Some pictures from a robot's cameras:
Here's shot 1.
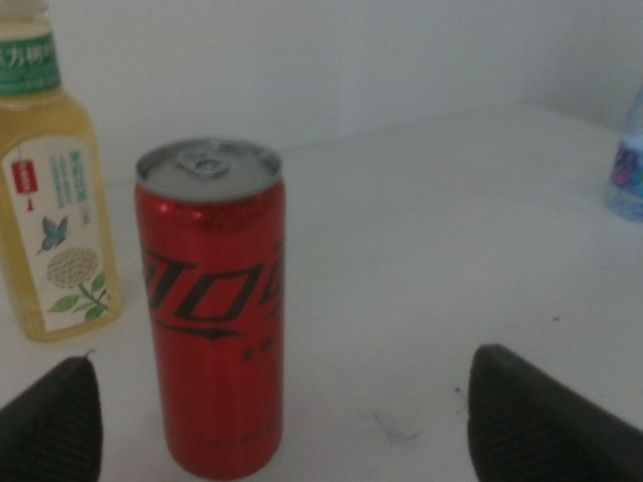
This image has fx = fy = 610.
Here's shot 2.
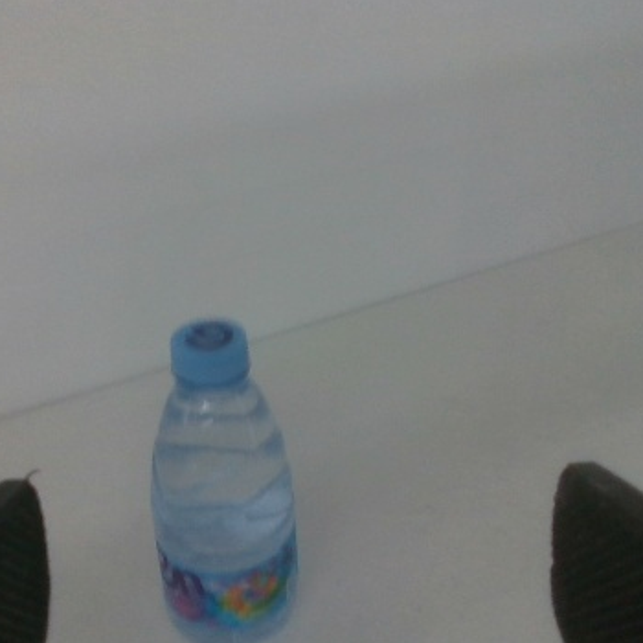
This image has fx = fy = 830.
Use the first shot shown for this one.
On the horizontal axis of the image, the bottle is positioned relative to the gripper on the left.
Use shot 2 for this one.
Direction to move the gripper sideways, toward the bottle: left.
